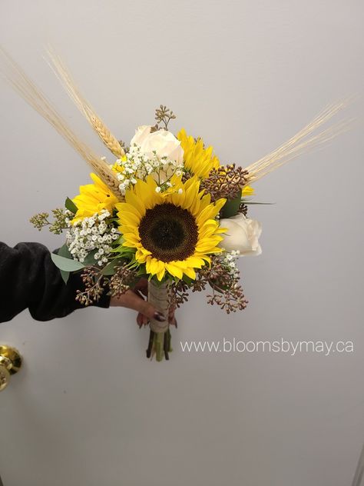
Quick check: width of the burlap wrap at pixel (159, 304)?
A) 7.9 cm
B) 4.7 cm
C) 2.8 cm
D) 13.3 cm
C)
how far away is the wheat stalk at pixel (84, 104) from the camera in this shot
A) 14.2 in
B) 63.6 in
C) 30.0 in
C)
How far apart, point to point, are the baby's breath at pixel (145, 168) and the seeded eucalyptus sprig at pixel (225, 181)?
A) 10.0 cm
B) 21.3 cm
A)
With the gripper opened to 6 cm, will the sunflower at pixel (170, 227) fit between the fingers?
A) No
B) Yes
A)
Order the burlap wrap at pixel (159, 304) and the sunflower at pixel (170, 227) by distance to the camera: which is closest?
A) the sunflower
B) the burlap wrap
A)
